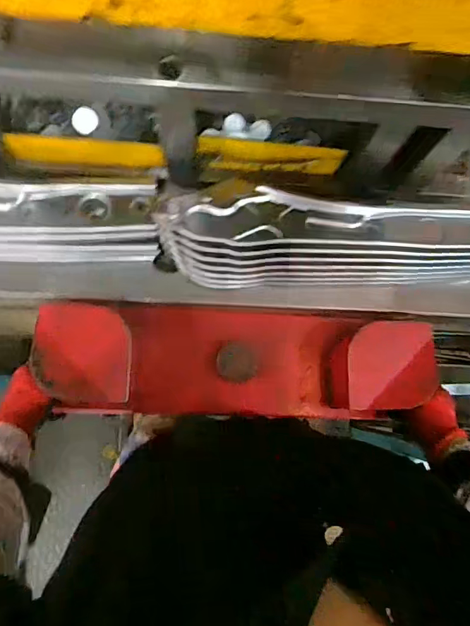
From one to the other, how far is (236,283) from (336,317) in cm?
15.5

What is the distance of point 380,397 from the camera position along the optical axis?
634mm

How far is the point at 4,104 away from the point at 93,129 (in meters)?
0.117

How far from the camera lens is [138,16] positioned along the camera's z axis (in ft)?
0.719

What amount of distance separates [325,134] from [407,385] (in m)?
0.361

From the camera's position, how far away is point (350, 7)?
20.8 cm

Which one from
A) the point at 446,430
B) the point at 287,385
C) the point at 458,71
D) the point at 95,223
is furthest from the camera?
the point at 287,385

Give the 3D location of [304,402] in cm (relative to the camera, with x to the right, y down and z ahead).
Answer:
(10.5, 13.6, 67.7)

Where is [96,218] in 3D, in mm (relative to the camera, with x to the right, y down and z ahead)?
(-187, -128, 622)

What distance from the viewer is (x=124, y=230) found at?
630mm

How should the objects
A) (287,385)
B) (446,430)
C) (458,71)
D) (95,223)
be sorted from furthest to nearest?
(287,385) → (95,223) → (446,430) → (458,71)

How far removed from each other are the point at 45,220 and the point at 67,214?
3.1cm

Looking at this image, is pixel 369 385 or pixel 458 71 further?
pixel 369 385

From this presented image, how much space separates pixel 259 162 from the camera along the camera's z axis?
24.33 inches

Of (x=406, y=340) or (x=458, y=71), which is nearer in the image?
(x=458, y=71)

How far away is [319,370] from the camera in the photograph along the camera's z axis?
673 mm

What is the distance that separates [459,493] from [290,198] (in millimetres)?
420

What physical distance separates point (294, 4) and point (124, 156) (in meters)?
0.456

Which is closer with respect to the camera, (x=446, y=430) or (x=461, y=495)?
(x=461, y=495)

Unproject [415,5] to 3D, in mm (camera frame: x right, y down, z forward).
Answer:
(81, -136, 205)

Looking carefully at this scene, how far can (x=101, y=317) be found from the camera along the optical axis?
0.643 m

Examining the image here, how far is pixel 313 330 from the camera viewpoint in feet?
2.214

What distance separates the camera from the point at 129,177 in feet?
2.084
